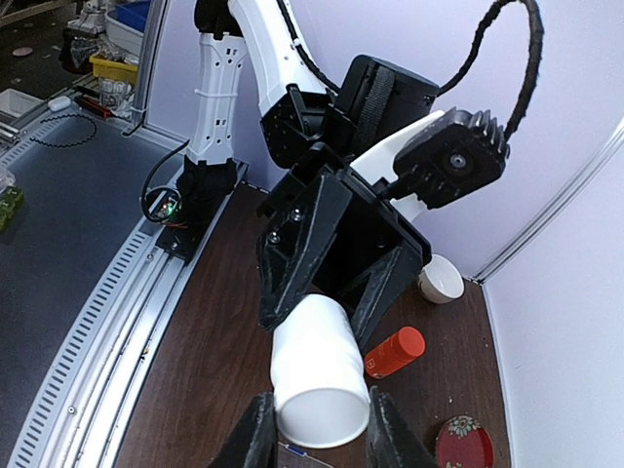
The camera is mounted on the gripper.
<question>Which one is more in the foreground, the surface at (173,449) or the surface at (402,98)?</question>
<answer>The surface at (402,98).</answer>
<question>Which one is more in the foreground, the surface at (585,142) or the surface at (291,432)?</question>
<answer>The surface at (291,432).</answer>
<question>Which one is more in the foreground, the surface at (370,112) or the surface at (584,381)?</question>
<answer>The surface at (370,112).</answer>
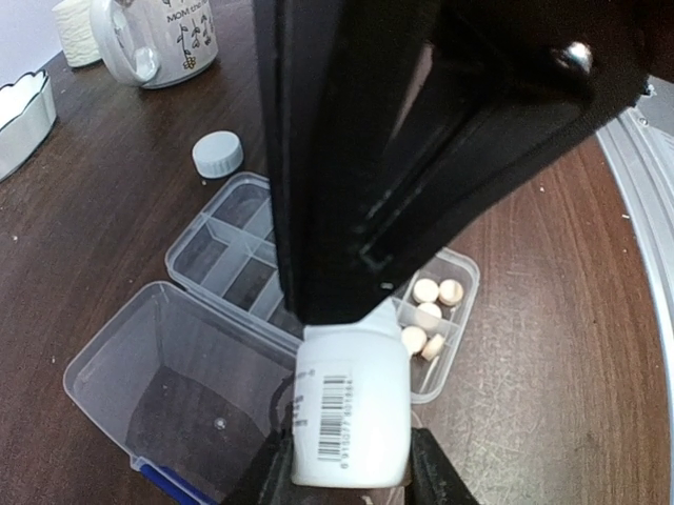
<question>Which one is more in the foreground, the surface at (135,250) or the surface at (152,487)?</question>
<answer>The surface at (152,487).</answer>
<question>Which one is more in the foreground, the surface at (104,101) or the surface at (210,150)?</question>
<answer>The surface at (210,150).</answer>
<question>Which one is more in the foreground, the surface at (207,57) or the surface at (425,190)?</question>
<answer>The surface at (425,190).</answer>
